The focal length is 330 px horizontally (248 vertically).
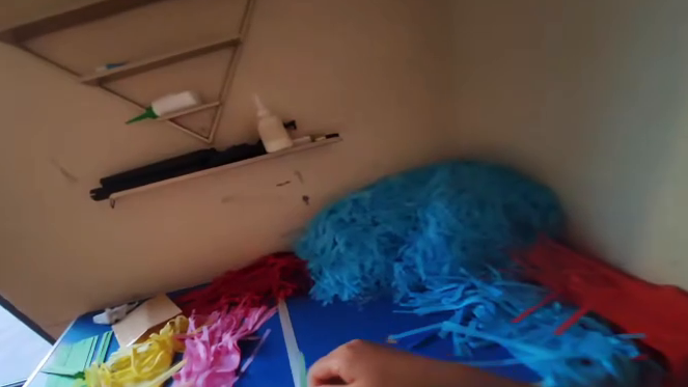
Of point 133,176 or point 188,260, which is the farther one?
point 188,260

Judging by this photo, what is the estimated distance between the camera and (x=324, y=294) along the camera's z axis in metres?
0.708

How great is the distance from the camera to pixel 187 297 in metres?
0.752

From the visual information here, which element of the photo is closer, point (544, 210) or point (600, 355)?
point (600, 355)

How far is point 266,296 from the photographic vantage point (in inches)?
29.00

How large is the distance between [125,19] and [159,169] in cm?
36.1

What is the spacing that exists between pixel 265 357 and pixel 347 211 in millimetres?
438

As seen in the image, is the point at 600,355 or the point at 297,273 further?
the point at 297,273

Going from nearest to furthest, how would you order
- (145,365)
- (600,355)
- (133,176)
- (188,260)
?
(600,355), (145,365), (133,176), (188,260)

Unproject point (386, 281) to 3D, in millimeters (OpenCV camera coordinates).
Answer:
(90, 253, 704)

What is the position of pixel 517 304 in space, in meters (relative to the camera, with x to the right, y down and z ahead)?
(0.281, 0.246, 0.566)

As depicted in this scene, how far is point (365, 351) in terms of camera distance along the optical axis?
0.260 metres

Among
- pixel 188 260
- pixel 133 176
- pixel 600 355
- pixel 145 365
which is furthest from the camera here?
pixel 188 260

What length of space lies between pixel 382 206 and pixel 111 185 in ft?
1.976

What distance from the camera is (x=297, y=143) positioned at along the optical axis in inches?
29.91

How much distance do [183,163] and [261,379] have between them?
22.87 inches

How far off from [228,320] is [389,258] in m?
0.409

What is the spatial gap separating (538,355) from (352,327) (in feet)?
0.944

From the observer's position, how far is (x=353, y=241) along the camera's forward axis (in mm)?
729

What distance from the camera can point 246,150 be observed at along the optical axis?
0.708 metres

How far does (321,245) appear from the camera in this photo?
761 millimetres

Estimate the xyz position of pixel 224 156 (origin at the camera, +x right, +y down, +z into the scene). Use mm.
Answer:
(-258, -105, 694)

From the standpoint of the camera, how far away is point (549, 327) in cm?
52.4
